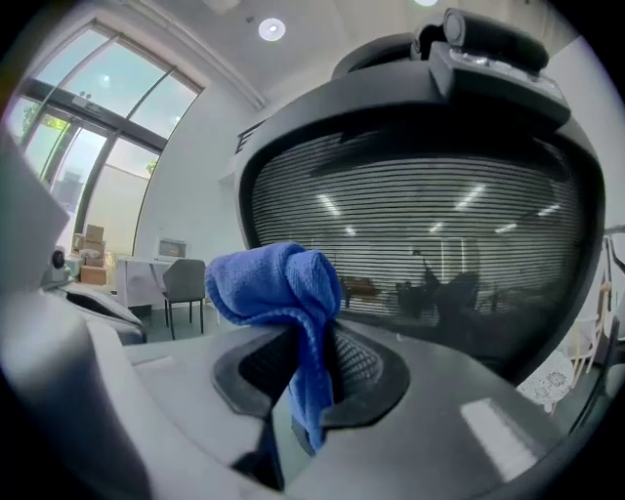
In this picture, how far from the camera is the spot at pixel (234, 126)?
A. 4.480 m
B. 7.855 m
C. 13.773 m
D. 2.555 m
D
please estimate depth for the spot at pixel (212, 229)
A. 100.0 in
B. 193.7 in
A
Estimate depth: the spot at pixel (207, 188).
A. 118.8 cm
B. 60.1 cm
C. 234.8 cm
C
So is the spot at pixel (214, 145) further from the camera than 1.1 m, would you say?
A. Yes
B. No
A
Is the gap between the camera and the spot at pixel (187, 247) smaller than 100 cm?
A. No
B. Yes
A
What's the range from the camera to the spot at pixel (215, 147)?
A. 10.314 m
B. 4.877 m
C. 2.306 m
C
